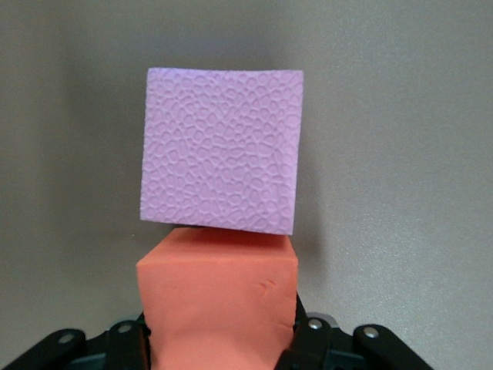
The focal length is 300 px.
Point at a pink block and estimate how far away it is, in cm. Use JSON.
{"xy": [221, 136], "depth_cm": 11.1}
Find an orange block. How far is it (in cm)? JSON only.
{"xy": [218, 287], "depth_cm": 11.2}
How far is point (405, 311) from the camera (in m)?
0.163
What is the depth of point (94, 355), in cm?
10.4
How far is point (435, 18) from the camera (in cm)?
15.6
